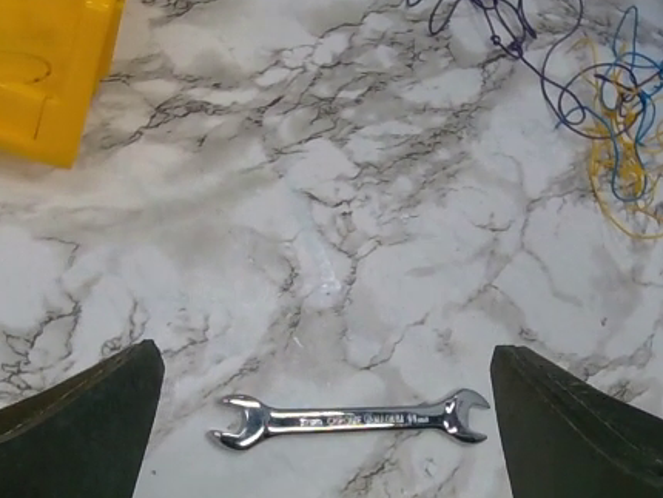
> Which is closer to the camera if you compare the point at column 321, row 13 and the point at column 259, row 440? Tell me briefly.
The nearer one is the point at column 259, row 440.
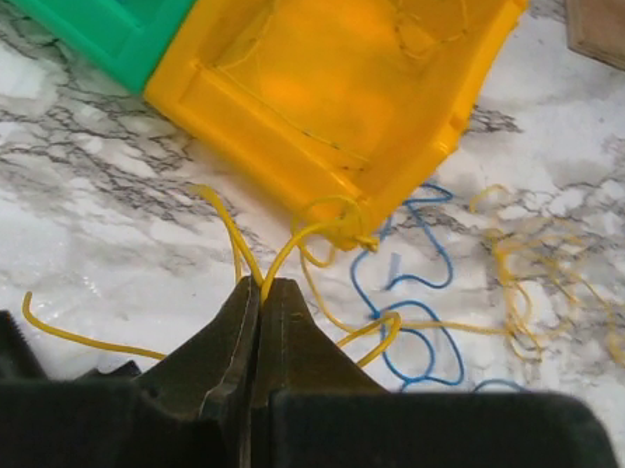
> Which is closer to the camera if you compare the point at column 163, row 248 and the point at column 292, row 48? Tell me briefly.
The nearer one is the point at column 163, row 248.
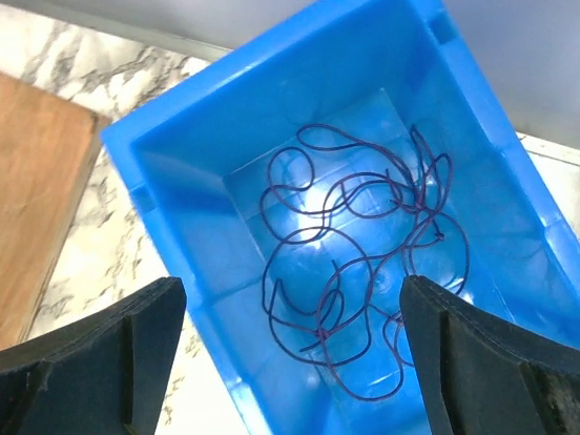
> Which is closer to the camera if you compare the point at column 110, row 350 and the point at column 144, row 151? Tell me briefly.
The nearer one is the point at column 110, row 350.
